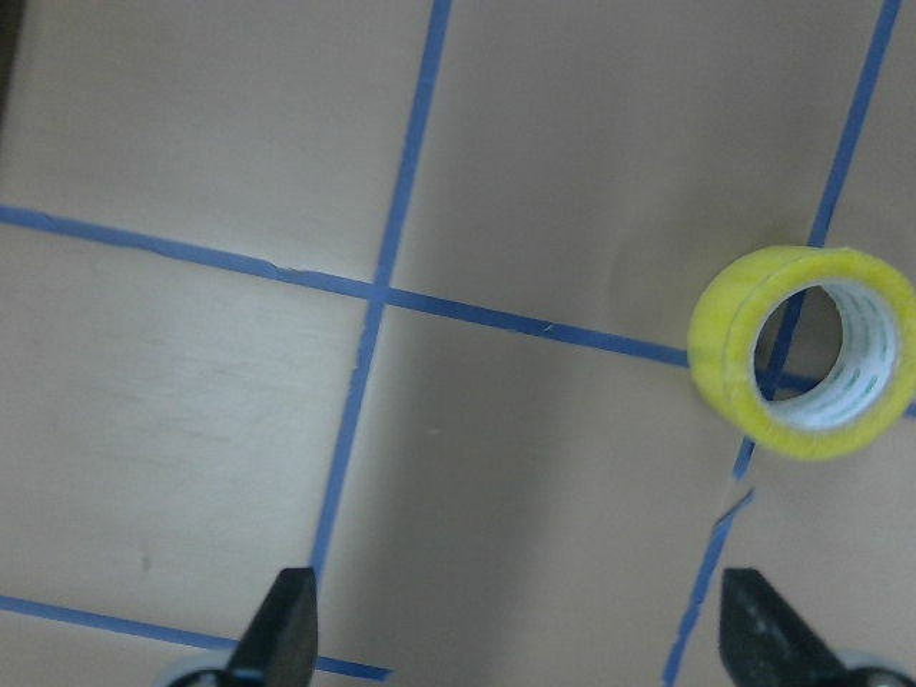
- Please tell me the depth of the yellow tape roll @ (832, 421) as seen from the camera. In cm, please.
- 34.6cm
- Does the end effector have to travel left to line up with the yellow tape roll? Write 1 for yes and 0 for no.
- 0
